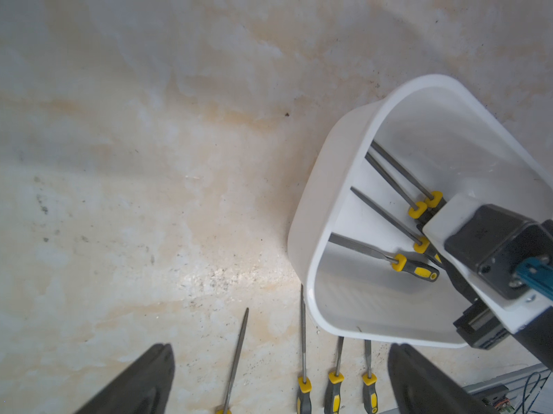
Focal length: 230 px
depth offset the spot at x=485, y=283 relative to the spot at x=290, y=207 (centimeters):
-6.0
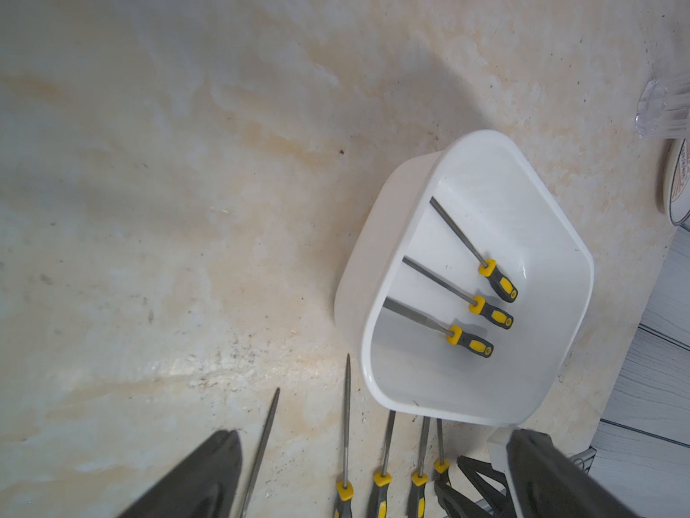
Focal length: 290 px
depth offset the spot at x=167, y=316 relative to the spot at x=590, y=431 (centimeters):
-41.7
